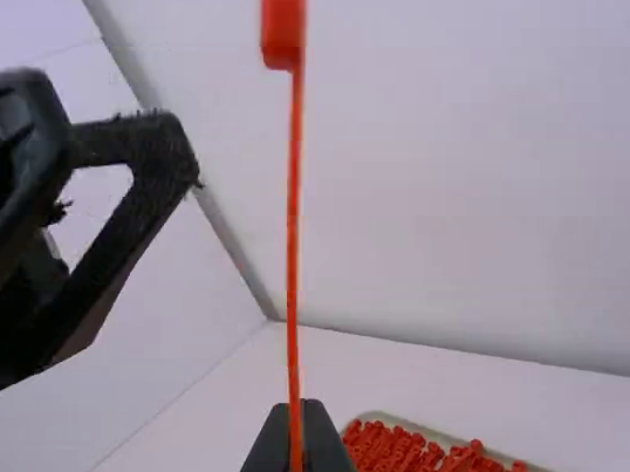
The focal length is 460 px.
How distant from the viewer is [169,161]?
0.100m

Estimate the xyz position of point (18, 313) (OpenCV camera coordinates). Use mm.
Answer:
(-80, 21, 119)

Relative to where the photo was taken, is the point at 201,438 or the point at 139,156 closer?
the point at 139,156

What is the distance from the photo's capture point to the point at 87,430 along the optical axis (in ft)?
2.376

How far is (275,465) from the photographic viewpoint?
65mm

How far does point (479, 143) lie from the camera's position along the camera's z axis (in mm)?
452

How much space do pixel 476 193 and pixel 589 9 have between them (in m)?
0.187

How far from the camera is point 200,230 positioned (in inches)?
34.73

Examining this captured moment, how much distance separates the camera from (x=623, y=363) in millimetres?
457

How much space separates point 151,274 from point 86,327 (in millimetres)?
734

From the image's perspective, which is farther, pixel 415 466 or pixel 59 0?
pixel 59 0

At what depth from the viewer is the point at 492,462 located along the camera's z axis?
397 mm

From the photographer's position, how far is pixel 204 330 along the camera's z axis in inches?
34.03

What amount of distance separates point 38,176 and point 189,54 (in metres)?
0.716

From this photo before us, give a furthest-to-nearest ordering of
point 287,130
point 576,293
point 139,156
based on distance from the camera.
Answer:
point 287,130 → point 576,293 → point 139,156

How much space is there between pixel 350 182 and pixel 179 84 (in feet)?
1.212

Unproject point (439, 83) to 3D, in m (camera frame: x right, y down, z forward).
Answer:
(0.119, -0.145, 0.451)

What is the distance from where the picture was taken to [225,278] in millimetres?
904

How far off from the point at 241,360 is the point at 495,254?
1.715 feet

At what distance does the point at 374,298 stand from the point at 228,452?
0.300 meters

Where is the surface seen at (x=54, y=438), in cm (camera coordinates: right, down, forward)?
(-41.5, 32.2, 69.5)

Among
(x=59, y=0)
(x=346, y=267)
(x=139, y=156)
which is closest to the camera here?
(x=139, y=156)
